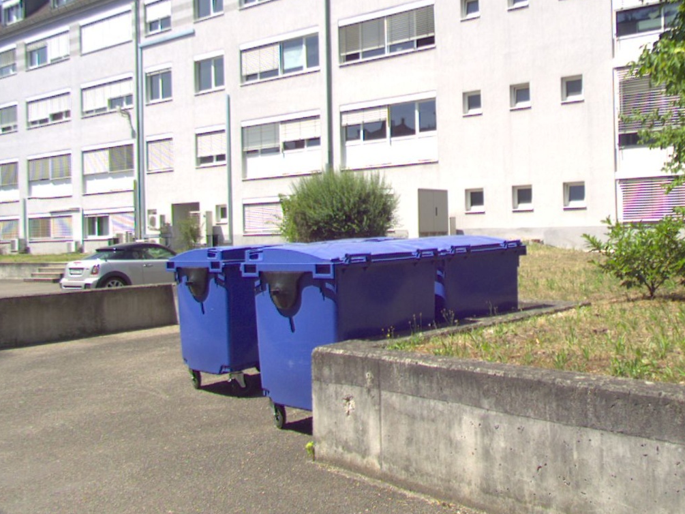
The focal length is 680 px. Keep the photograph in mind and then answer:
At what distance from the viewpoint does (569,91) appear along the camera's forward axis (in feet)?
63.6

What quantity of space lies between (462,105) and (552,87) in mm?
3170

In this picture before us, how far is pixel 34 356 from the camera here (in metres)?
9.41

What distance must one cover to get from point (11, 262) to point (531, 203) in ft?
85.3

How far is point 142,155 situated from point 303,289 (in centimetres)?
2949

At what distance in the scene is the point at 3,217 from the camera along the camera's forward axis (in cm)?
4095

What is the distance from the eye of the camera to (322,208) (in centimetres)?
1884

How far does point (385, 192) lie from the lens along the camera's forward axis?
1972 centimetres

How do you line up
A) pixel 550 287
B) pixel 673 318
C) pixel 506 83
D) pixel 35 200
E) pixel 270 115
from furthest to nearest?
1. pixel 35 200
2. pixel 270 115
3. pixel 506 83
4. pixel 550 287
5. pixel 673 318

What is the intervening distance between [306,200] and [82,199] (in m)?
20.1

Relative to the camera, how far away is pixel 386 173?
2359cm

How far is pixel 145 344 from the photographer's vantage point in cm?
985

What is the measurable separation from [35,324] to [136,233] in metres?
23.4

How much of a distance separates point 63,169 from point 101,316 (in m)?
33.0

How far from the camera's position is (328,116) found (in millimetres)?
25083

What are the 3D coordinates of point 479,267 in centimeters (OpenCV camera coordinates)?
(119, 9, 577)

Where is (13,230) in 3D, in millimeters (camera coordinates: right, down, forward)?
(-17962, -1486, 40514)

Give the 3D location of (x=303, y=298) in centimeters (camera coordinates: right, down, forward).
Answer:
(-25, 27, 469)

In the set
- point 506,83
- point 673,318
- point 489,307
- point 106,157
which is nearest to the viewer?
point 673,318

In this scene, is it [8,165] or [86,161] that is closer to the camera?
[86,161]

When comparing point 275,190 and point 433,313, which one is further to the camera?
point 275,190

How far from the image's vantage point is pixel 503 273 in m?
5.93
